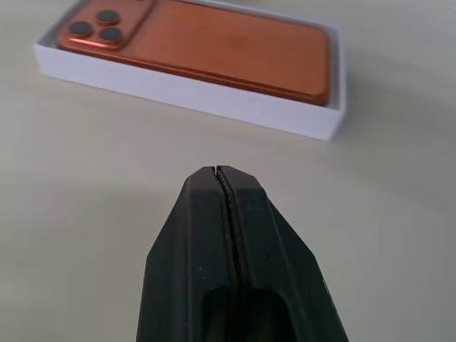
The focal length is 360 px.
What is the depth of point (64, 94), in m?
0.20
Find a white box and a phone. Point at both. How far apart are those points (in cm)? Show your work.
White box: at (269, 111), depth ~ 19.0 cm
Phone: at (239, 50), depth ~ 20.7 cm
Gap across the image ~ 4.0 cm
Depth gap = 20.7 - 19.0 = 1.7 cm
Distance = sqrt(gap across the image**2 + depth gap**2) = sqrt(4.0**2 + 1.7**2) = 4.3 cm
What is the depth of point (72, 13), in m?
0.23
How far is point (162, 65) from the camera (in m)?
0.19
